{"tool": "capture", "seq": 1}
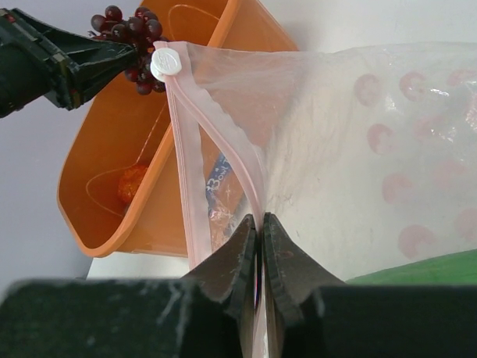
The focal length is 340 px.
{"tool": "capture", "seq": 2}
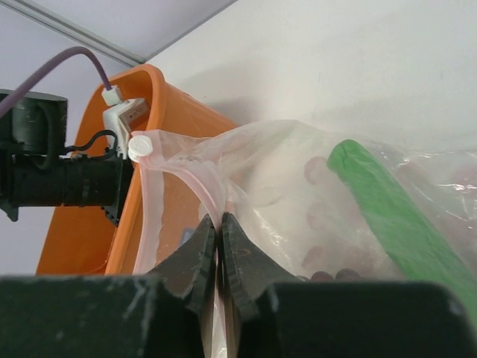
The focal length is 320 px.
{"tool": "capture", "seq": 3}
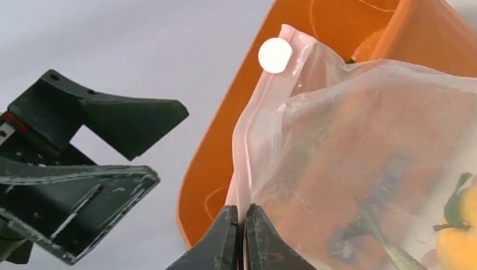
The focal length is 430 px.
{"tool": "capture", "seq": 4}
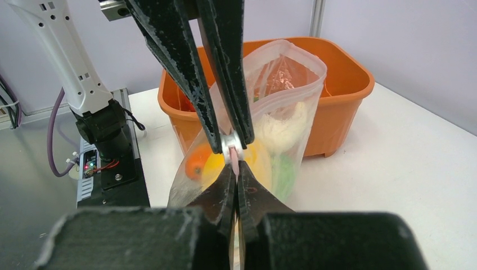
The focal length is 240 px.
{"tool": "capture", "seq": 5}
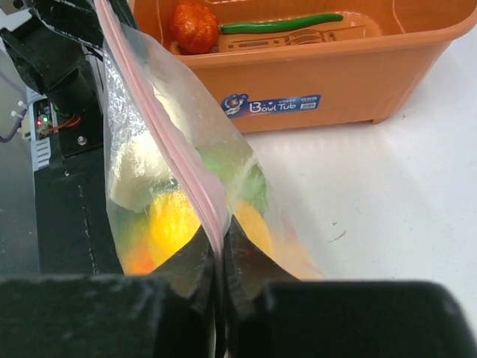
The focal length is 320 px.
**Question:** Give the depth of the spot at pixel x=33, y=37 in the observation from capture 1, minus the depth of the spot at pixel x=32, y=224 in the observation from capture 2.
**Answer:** -15.0 inches.

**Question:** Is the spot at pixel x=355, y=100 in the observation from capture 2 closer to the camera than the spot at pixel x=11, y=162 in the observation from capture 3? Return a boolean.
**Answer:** False

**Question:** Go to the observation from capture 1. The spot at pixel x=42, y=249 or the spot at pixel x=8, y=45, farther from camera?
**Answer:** The spot at pixel x=42, y=249.

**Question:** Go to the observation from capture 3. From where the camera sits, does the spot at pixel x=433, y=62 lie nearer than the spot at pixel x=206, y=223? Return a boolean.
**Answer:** True

